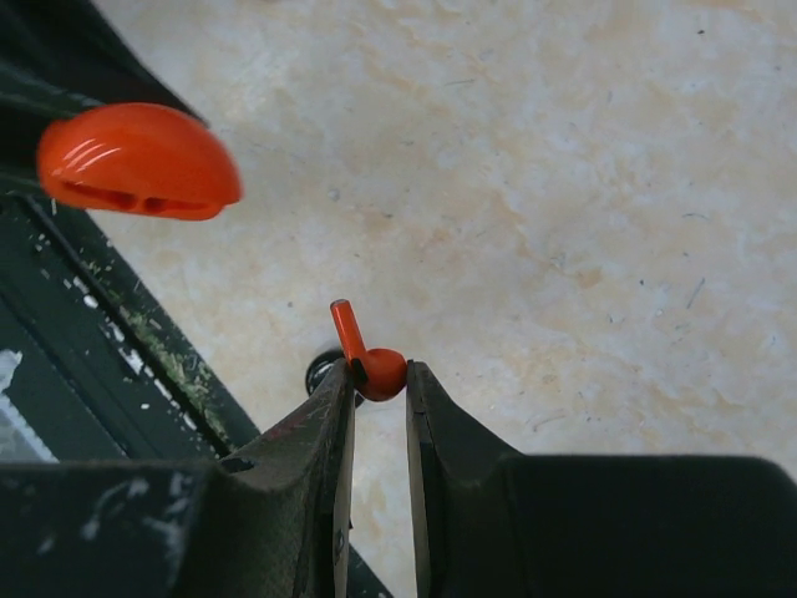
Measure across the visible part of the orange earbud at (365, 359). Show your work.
Actual size ≈ 2.4 cm
Edges: (336, 329), (397, 391)
Size in the image = √((397 - 336)² + (391 - 329)²) = 87 px
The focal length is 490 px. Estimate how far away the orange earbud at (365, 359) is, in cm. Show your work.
Depth = focal length · actual size / size in the image = 490 · 2.4 / 87 = 13.5 cm
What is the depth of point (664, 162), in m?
0.340
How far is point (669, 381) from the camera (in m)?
0.360
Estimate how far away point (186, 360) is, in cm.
40.8
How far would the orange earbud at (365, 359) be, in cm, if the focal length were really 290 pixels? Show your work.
Depth = focal length · actual size / size in the image = 290 · 2.4 / 87 = 8.0 cm
